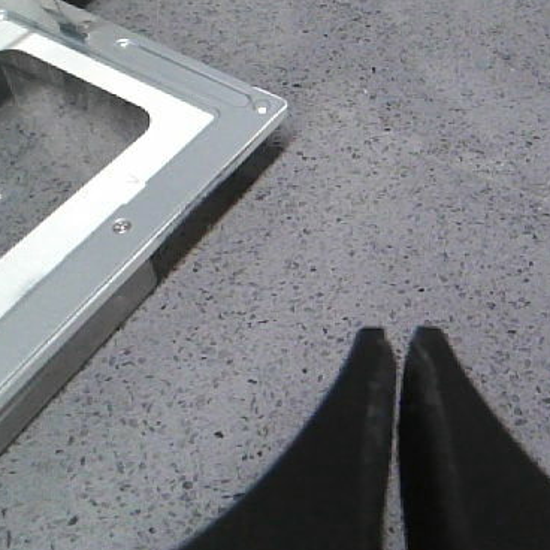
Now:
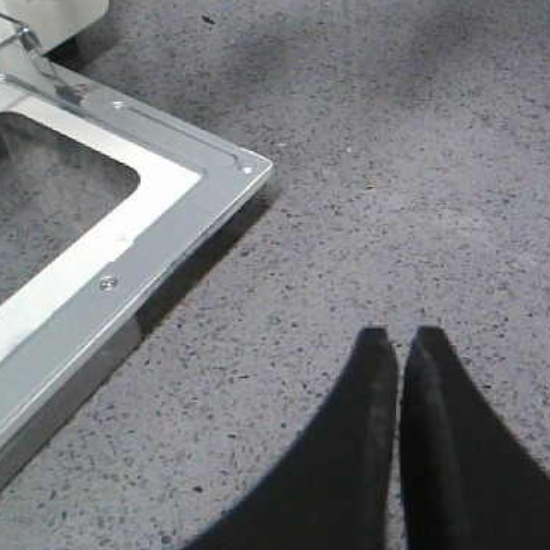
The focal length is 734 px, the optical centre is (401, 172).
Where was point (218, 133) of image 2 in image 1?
[230, 73]
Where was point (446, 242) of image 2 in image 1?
[467, 185]
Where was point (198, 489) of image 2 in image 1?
[218, 434]
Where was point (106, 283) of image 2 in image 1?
[120, 226]
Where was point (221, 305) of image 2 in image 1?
[238, 249]
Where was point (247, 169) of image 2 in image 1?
[261, 109]
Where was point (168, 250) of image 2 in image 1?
[182, 192]
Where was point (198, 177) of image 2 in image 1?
[210, 117]
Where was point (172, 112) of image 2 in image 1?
[181, 51]
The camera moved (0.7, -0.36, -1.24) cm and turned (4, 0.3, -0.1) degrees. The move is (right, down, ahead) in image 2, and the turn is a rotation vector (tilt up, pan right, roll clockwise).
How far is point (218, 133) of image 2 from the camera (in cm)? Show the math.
Same point in image 1: (230, 73)
Lens distortion: small
Without the rotation = (230, 73) rotated by (-4, -0.3, 0.1) degrees = (227, 124)
Shift in x = 227 − 218 = 9 px, too small to triangulate
Depth by eye ≈ 38.8 cm
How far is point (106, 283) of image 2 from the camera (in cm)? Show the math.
Same point in image 1: (120, 226)
Lens distortion: small
Without the rotation = (120, 226) rotated by (-4, -0.3, 0.1) degrees = (113, 278)
Shift in x = 113 − 106 = 7 px, too small to triangulate
Depth by eye ≈ 27.2 cm
